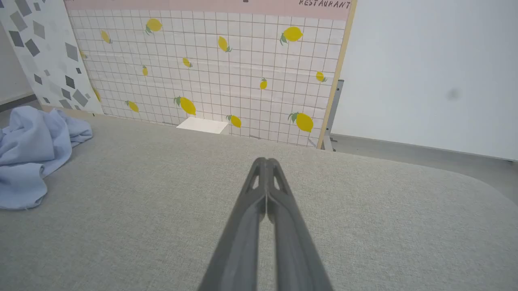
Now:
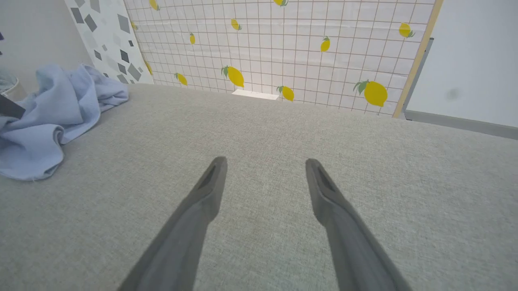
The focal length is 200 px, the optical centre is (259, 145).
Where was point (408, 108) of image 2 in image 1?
[331, 132]
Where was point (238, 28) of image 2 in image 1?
[190, 65]
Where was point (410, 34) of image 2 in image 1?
[324, 79]
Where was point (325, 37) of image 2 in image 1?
[263, 78]
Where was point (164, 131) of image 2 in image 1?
[131, 164]
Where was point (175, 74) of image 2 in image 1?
[126, 101]
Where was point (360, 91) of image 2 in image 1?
[293, 120]
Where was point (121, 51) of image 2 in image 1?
[67, 77]
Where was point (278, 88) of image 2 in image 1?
[227, 116]
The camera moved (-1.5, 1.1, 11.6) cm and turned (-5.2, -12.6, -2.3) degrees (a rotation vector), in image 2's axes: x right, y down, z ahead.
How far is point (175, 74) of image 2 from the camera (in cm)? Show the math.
Match in image 1: (126, 101)
Lens distortion: small
Corrected for the turn = (126, 101) rotated by (5.2, 12.6, 2.3) degrees = (182, 83)
Shift in y = 83 - 74 = 9 px, too small to triangulate
Depth by eye ~ 99.1 cm
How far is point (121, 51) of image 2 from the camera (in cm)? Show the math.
Match in image 1: (67, 77)
Lens distortion: too large to triangulate
Depth by eye ~ 105.1 cm
